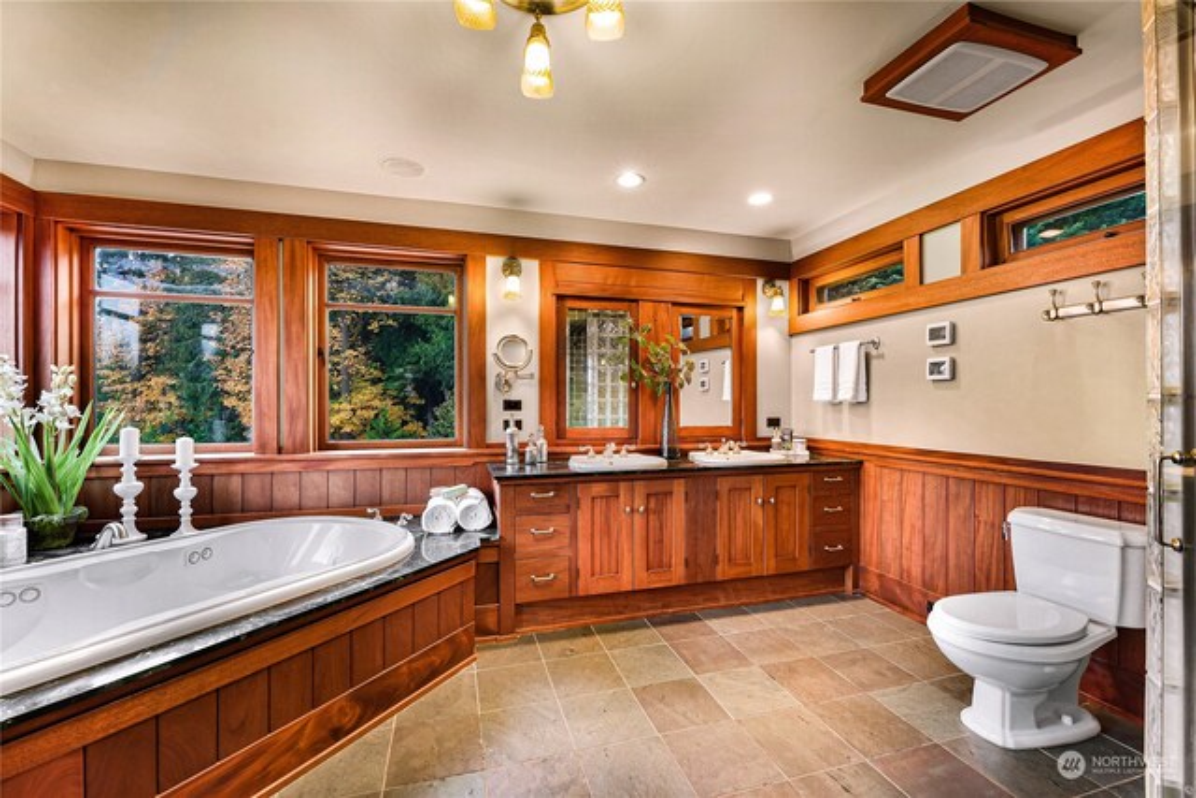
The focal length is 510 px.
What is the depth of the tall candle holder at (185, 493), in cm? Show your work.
Edge pixels: (183, 467), (188, 534)
Actual size ~ 33.9 cm
Apparent size = sqrt((188 - 183)**2 + (534 - 467)**2) = 67 px
Distance from the camera = focal length * actual size / apparent size = 510 * 33.9 / 67 = 258.0 cm
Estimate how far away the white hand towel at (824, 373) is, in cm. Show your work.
Edge pixels: (825, 345), (823, 402)
Actual size ~ 39.4 cm
Apparent size = sqrt((825 - 823)**2 + (402 - 345)**2) = 57 px
Distance from the camera = focal length * actual size / apparent size = 510 * 39.4 / 57 = 352.5 cm
